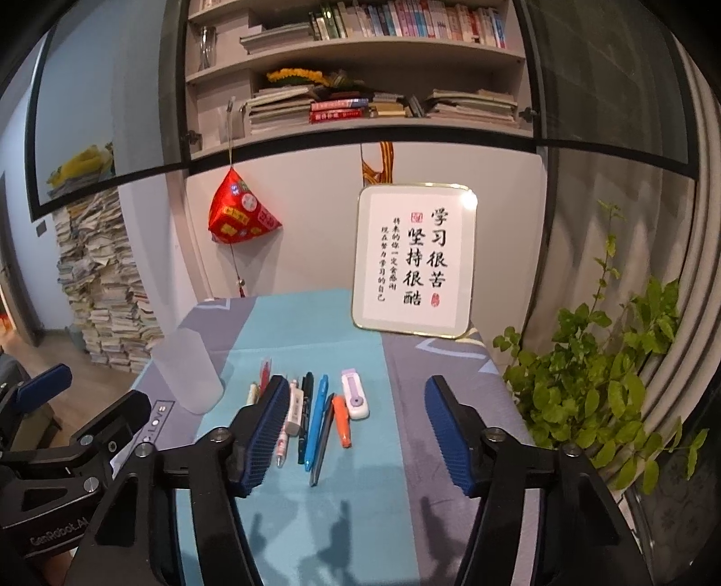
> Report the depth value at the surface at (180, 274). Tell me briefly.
The surface at (180, 274) lies at roughly 28.5 inches from the camera.
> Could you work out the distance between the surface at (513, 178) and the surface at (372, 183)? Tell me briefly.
Between the surface at (513, 178) and the surface at (372, 183), the distance is 15.8 inches.
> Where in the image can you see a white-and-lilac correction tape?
(355, 395)
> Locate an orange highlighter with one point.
(341, 422)
